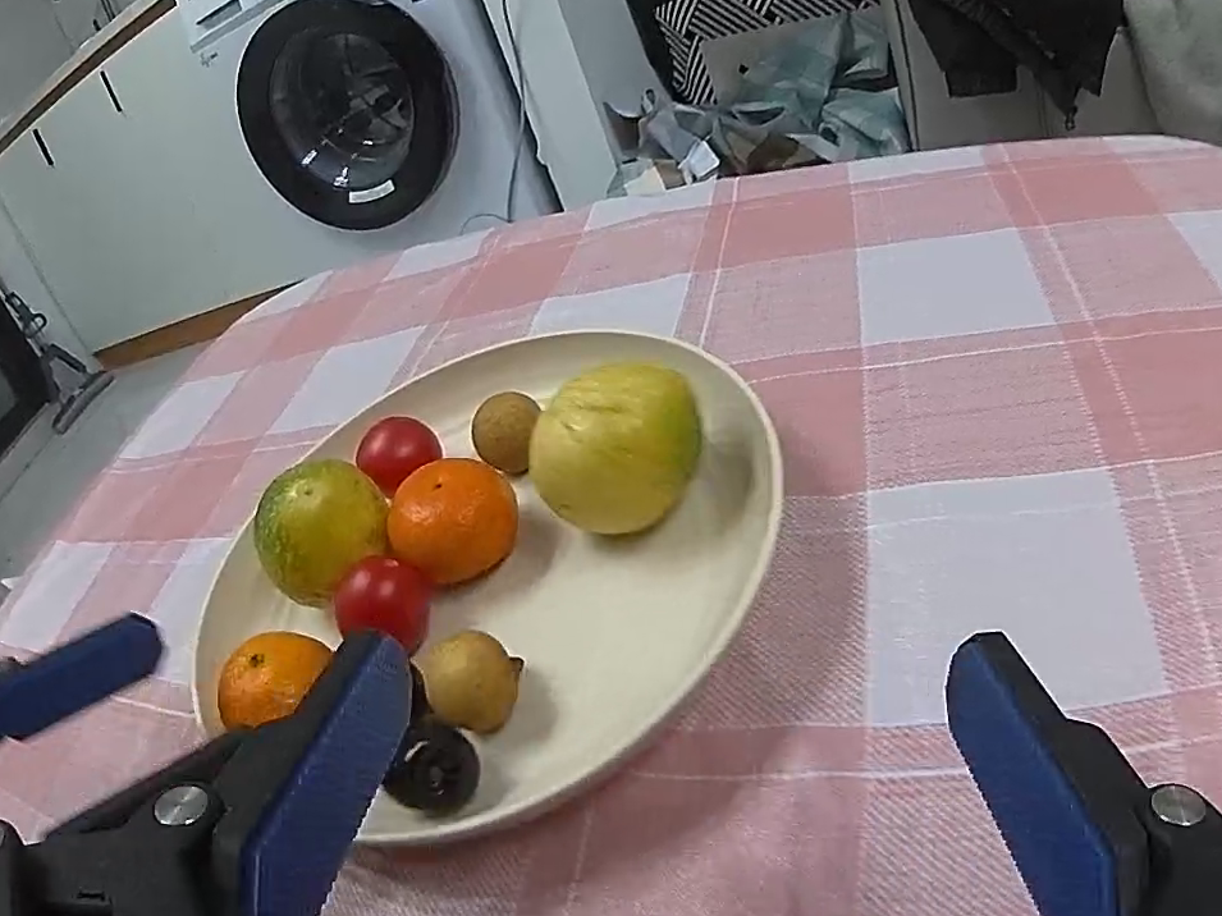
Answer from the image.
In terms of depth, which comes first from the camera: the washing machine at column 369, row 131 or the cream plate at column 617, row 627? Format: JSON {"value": "cream plate"}
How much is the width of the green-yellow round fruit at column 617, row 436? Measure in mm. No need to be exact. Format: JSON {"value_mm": 48}
